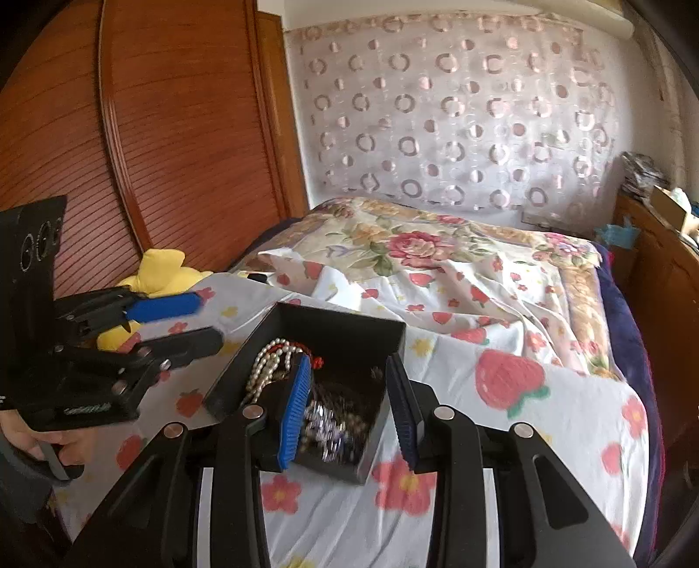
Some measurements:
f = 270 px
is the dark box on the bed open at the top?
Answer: Yes, the dark box is open at the top.
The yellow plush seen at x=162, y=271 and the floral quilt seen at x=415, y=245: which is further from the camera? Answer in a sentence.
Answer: The floral quilt, it's more distant.
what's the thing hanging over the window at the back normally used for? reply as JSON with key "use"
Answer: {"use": "covering a window for privacy and to block light"}
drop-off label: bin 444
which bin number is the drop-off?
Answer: The drop-off is bin 444.
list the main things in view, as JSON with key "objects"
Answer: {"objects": ["bed", "strawberry-print sheet", "floral bedding", "dark open box", "beads and jewelry", "yellow plush", "curtain with circles", "brown wooden wardrobe", "wooden cabinet", "black gripper", "second black gripper device", "hand"]}
